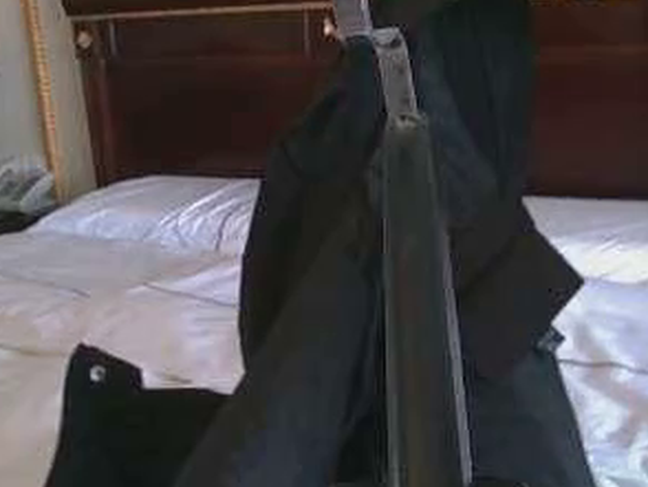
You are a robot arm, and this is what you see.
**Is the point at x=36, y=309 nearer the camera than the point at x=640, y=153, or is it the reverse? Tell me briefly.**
Closer: the point at x=36, y=309

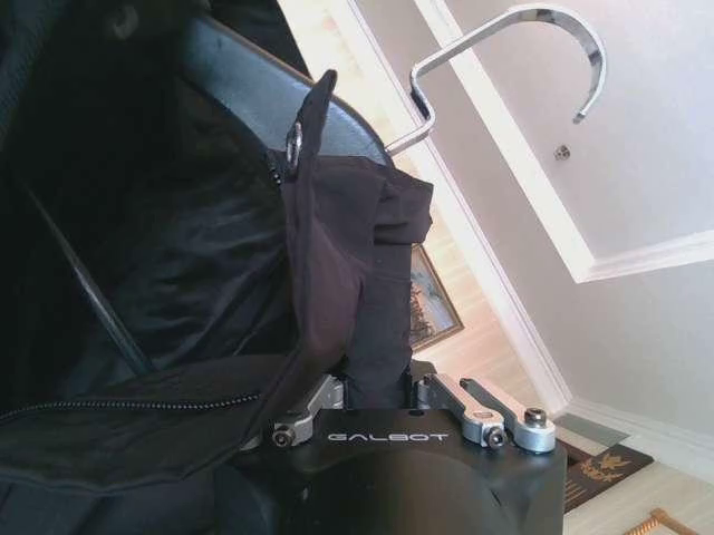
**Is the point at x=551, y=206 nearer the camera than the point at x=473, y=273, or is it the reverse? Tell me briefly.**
Closer: the point at x=551, y=206

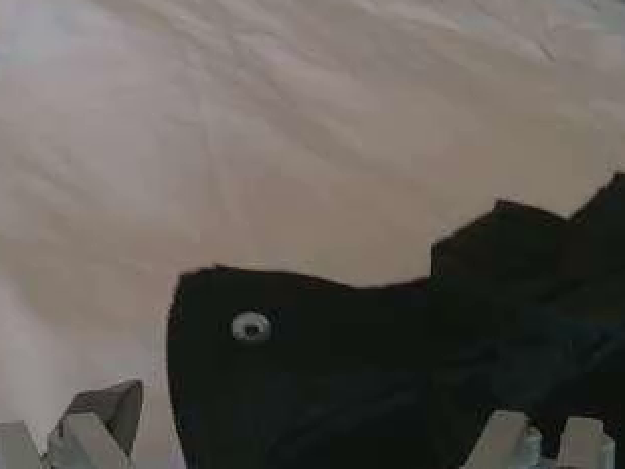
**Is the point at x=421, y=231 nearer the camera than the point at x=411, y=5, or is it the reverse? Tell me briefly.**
Closer: the point at x=421, y=231

